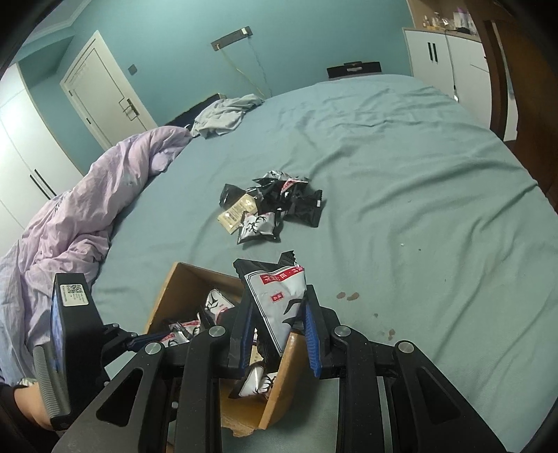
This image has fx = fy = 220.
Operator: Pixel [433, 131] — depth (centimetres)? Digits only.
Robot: 33.7
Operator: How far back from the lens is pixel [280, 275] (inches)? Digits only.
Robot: 4.8
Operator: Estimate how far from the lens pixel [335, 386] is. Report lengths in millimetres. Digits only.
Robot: 178
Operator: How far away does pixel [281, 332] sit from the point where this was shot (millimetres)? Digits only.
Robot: 100
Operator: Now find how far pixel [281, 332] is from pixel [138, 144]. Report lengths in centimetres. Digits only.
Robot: 88.3
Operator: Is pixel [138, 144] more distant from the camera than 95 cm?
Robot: No
